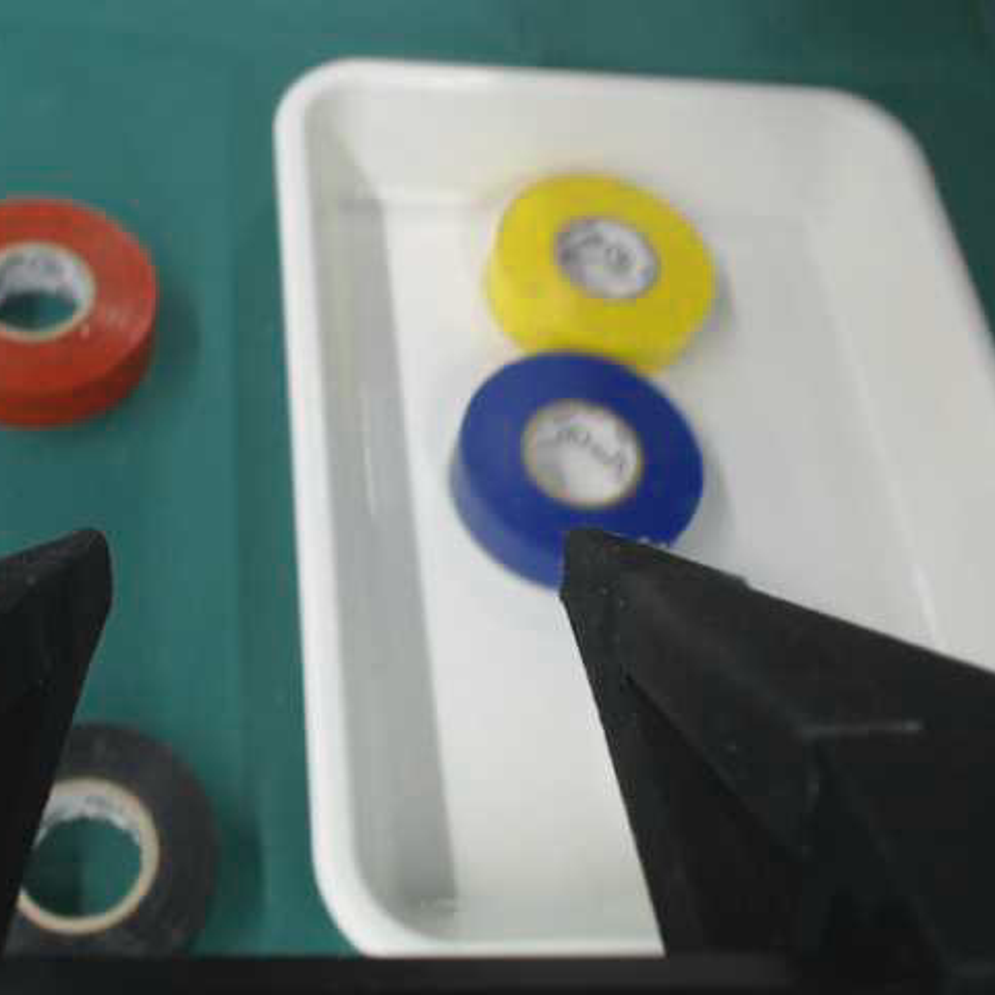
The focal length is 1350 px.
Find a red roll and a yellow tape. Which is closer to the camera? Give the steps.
Red roll: at (13, 374), depth ≈ 37.8 cm
Yellow tape: at (600, 268), depth ≈ 44.7 cm
Comparison: 37.8 < 44.7
Answer: red roll
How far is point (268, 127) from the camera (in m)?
0.464
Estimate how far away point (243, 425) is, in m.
0.402
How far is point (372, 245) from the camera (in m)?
0.442
